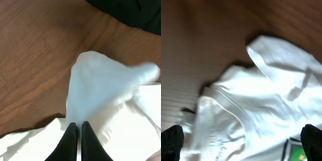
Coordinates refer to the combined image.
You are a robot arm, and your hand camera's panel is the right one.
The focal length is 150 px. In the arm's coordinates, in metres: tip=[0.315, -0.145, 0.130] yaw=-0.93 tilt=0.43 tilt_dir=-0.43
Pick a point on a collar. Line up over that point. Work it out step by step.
Collar: pixel (226, 102)
Spot straight below the gripper: (207, 81)
Offset right in the image ≈ 0.025 m
Offset up in the image ≈ -0.034 m
Image right, in the arm's axes = (cos(yaw), sin(yaw)) = (cos(-0.93), sin(-0.93)) = (0.598, -0.802)
Image up, in the arm's axes = (-sin(yaw), cos(yaw)) = (0.802, 0.598)
Move = offset right · image right + offset up · image up = 0.025 · (0.598, -0.802) + (-0.034) · (0.802, 0.598) = (-0.012, -0.040) m
Target = tip + move = (0.315, -0.145) + (-0.012, -0.040) = (0.303, -0.185) m
Distance to move = √((-0.012)² + (-0.040)²) = 0.042 m
Lined up already (within 0.02 m)? 0.042 ≥ 0.02, so no
